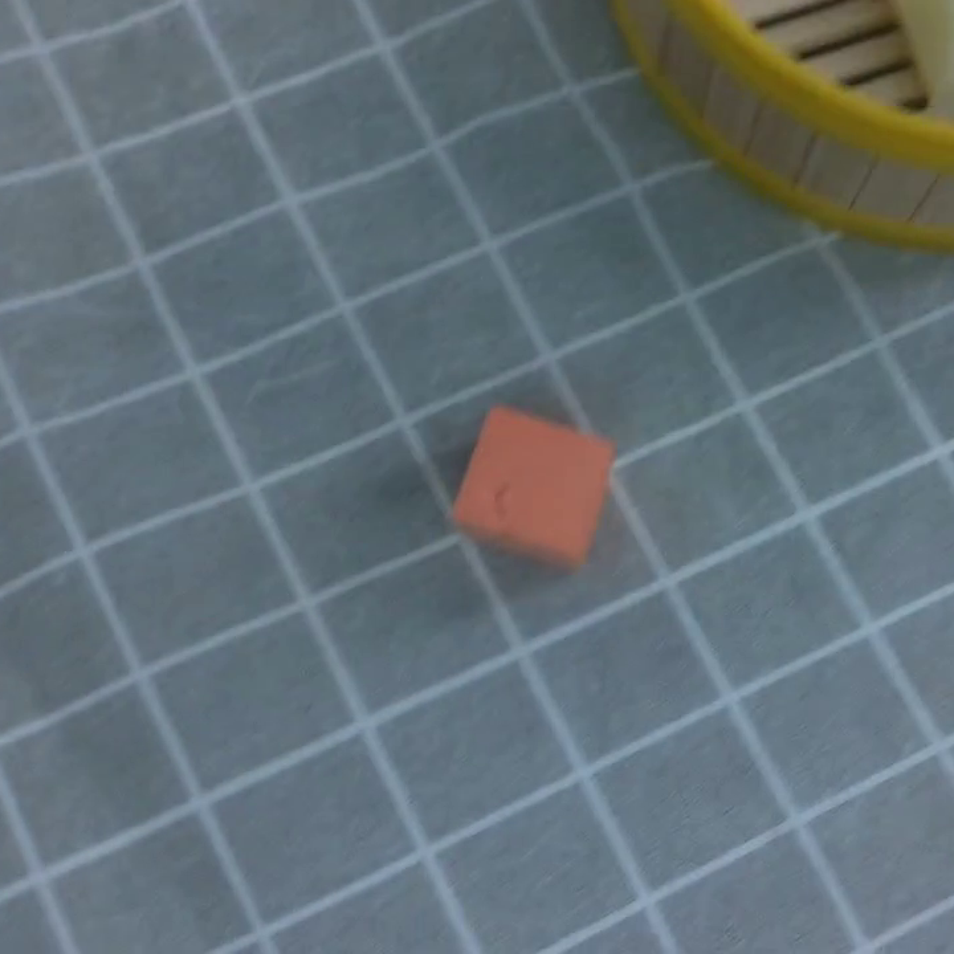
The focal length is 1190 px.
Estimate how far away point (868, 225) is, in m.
0.380
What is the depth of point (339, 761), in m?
0.340
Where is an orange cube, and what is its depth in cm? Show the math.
Position in the image: (534, 485)
Opposite edges: (467, 466), (603, 510)
Apparent size = √((603 - 467)² + (510 - 466)²) = 143 px
True size ≈ 3.9 cm
Depth = focal length × true size / apparent size = 1190 × 3.9 / 143 = 32.5 cm
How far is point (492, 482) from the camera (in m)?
0.328
